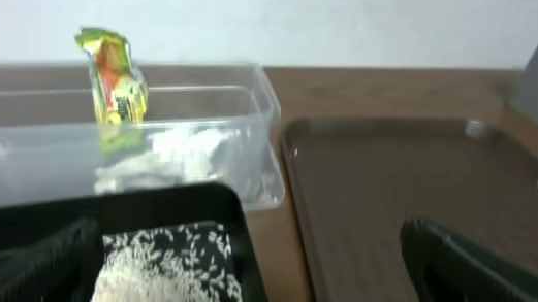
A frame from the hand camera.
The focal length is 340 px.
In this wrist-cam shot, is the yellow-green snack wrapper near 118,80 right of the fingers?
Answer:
no
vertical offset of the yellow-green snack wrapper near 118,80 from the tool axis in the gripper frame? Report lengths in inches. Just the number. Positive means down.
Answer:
2.0
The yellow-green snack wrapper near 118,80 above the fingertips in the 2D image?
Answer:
yes
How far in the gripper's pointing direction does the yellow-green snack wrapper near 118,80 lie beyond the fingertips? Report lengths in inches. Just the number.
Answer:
10.5
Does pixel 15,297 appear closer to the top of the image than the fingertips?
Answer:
no
